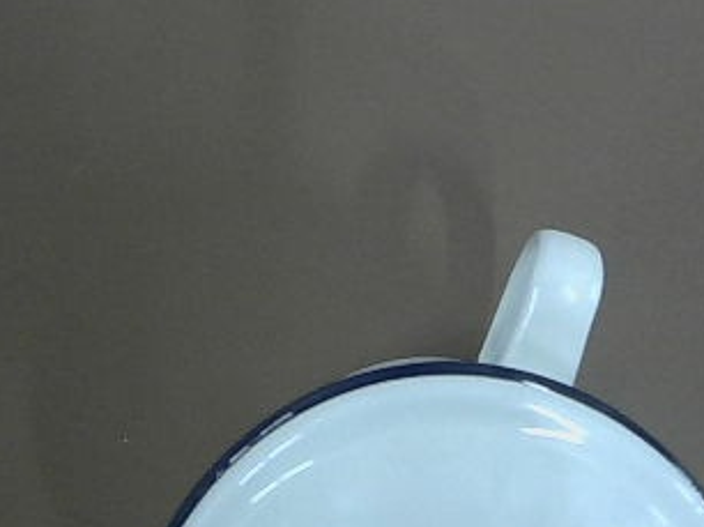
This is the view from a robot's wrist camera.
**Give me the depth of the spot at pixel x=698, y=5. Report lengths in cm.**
approx. 28.2 centimeters

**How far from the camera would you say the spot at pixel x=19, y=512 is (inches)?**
approx. 11.4 inches

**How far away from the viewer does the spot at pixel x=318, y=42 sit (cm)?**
approx. 28.6 centimeters

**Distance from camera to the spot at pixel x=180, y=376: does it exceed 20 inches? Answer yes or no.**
no

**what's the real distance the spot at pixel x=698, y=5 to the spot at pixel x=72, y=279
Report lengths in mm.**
approx. 184 millimeters

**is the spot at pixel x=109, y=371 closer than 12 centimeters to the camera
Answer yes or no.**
no

